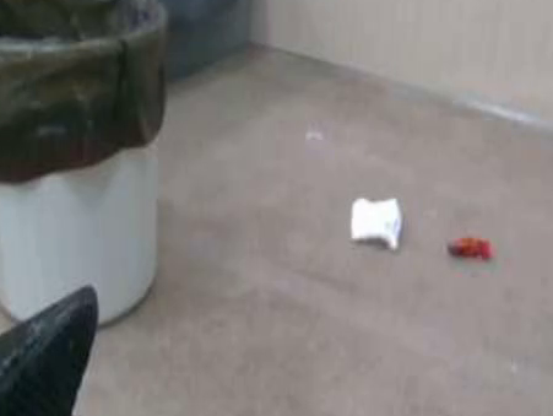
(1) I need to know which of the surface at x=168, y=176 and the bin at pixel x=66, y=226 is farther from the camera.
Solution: surface at x=168, y=176
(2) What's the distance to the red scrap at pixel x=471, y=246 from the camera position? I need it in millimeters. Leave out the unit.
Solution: 929
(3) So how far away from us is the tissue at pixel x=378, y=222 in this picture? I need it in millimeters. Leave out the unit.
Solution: 941
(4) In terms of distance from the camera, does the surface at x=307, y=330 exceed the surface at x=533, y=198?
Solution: no
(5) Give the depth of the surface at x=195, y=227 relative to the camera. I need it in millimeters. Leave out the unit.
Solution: 911
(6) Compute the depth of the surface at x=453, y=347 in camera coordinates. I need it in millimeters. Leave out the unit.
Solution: 725
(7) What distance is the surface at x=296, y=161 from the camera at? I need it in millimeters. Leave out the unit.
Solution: 1138
